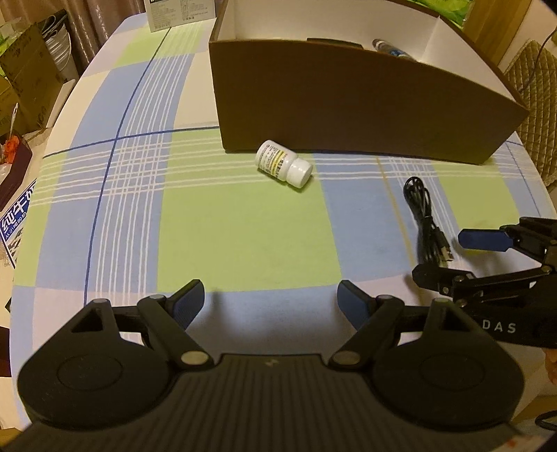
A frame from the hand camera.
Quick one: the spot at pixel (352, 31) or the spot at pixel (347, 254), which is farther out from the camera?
The spot at pixel (352, 31).

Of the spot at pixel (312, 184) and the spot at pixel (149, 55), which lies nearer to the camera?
The spot at pixel (312, 184).

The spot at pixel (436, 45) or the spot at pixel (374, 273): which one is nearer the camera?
The spot at pixel (374, 273).

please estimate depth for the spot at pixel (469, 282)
12.8 cm.

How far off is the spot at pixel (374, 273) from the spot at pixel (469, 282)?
8.1 cm.

